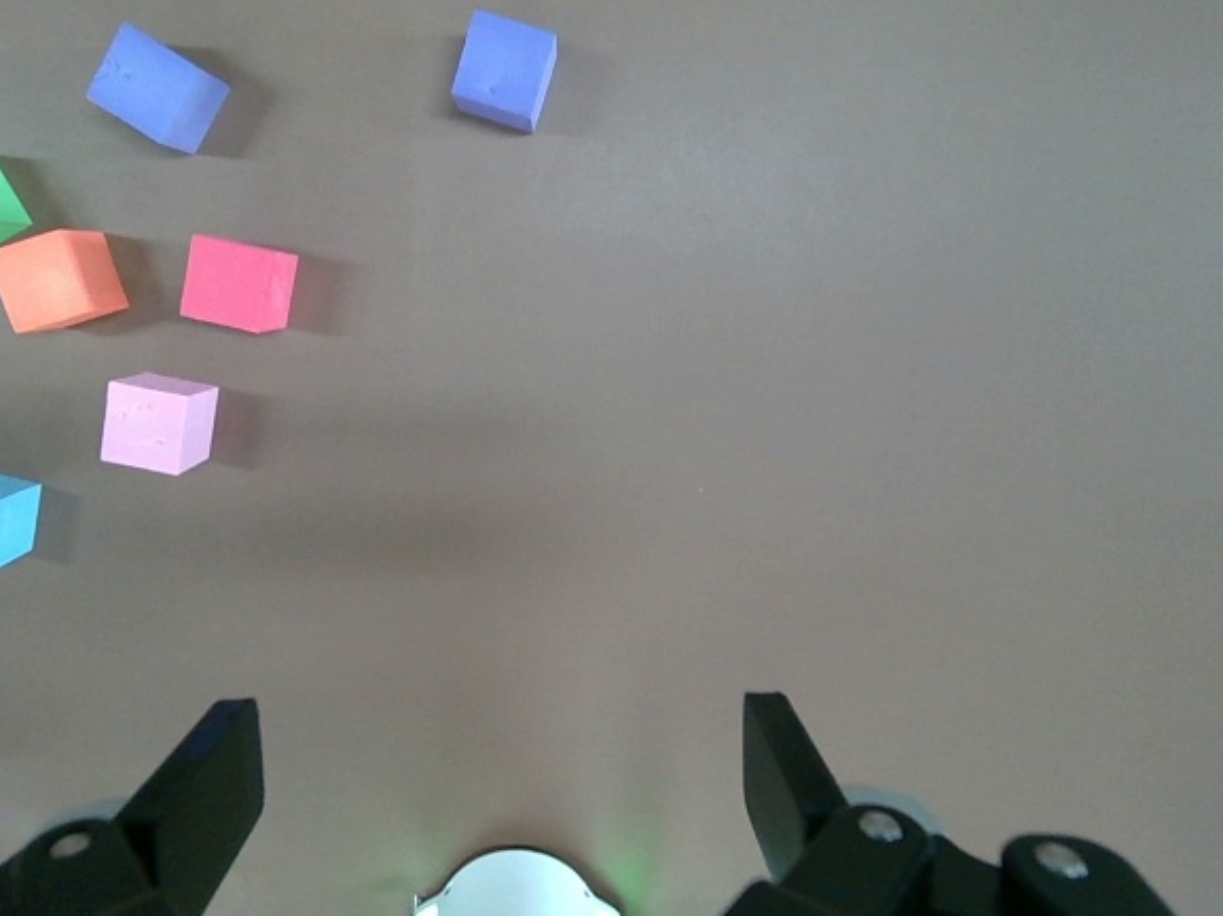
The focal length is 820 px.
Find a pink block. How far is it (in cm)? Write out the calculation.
Location: (240, 282)
Edges: (186, 273), (291, 297)
Apparent size = √((291 - 186)² + (297 - 273)²) = 108 px
Real size ≈ 7.5 cm
Depth = focal length · real size / apparent size = 820 · 7.5 / 108 = 56.9 cm
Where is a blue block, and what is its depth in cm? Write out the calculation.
Location: (144, 81)
Edges: (134, 128), (178, 56)
Apparent size = √((178 - 134)² + (128 - 56)²) = 84 px
Real size ≈ 6.0 cm
Depth = focal length · real size / apparent size = 820 · 6.0 / 84 = 58.6 cm
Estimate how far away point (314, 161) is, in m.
0.638
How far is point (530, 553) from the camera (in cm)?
68.9
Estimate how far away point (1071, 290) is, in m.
0.651
